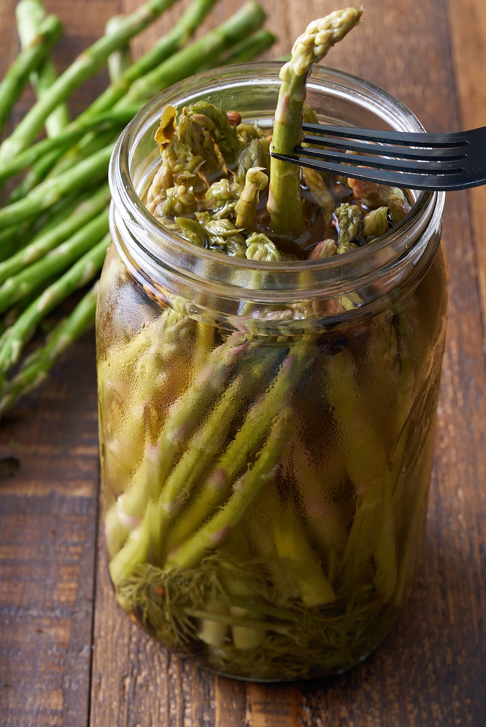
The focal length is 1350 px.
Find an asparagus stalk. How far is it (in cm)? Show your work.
Pixel: (223, 465)
Opposite edges: (112, 576), (306, 349)
Size in the image = sqrt((306 - 112)^2 + (576 - 349)^2) = 299 px
Actual size ≈ 7.9 cm
Distance from the camera = focal length * actual size / size in the image = 1350 * 7.9 / 299 = 35.7 cm
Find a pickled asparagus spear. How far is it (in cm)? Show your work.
Pixel: (293, 116)
Opposite edges: (273, 229), (321, 18)
Size in the image = sqrt((321 - 273)^2 + (229 - 18)^2) = 216 px
Actual size ≈ 5.2 cm
Distance from the camera = focal length * actual size / size in the image = 1350 * 5.2 / 216 = 32.5 cm
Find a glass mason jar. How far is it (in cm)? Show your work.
Pixel: (267, 412)
Opposite edges: (267, 68), (267, 678)
Size in the image = 678 - 68 = 610 px
Actual size ≈ 16.6 cm
Distance from the camera = focal length * actual size / size in the image = 1350 * 16.6 / 610 = 36.7 cm
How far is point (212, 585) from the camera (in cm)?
39.3
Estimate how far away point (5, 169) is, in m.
0.524
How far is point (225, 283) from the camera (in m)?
0.332
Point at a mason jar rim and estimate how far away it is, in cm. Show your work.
Pixel: (252, 270)
Opposite edges: (112, 195), (438, 215)
Size in the image = sqrt((438 - 112)^2 + (215 - 195)^2) = 327 px
Actual size ≈ 8.1 cm
Distance from the camera = focal length * actual size / size in the image = 1350 * 8.1 / 327 = 33.4 cm
